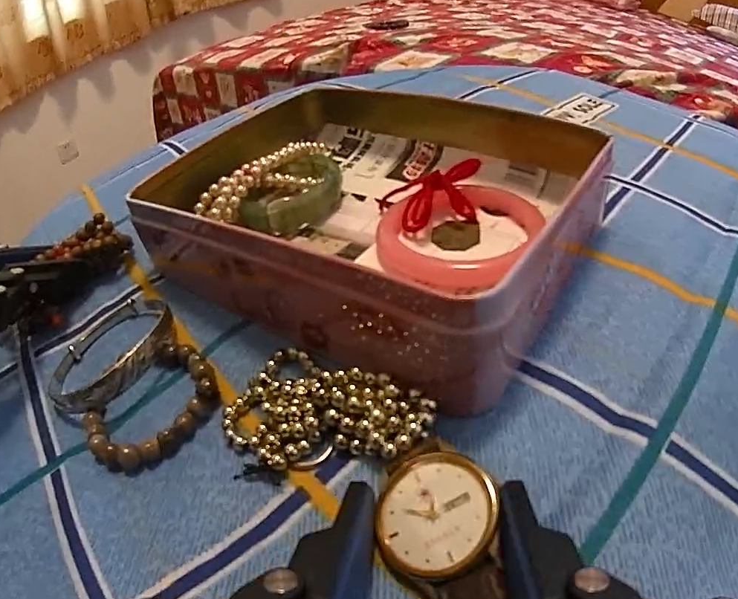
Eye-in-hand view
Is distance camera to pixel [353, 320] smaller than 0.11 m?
no
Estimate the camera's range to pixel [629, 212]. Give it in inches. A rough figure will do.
around 8 in
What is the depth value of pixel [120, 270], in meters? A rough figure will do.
around 0.24 m
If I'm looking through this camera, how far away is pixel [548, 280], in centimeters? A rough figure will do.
around 15 cm
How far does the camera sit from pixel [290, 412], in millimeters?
around 143 mm
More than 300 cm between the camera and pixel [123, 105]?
no
